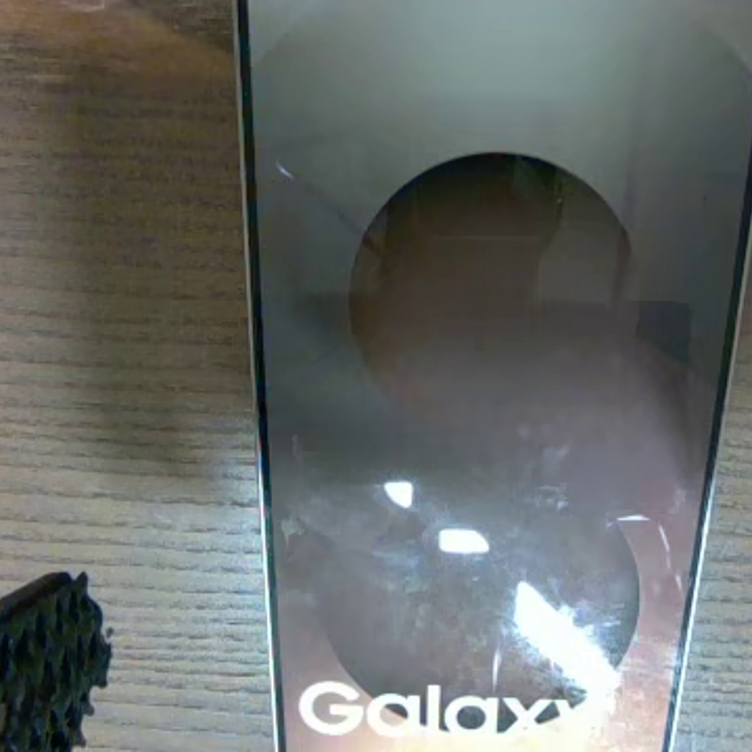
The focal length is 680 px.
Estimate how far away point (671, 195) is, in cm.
10.3
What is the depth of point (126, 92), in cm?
10.6
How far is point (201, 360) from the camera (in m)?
0.12
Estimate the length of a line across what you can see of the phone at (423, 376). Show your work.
Actual span ≈ 7.7 cm
Edge pixels: (255, 376), (725, 376)
Apparent span = 725 − 255 = 470 px
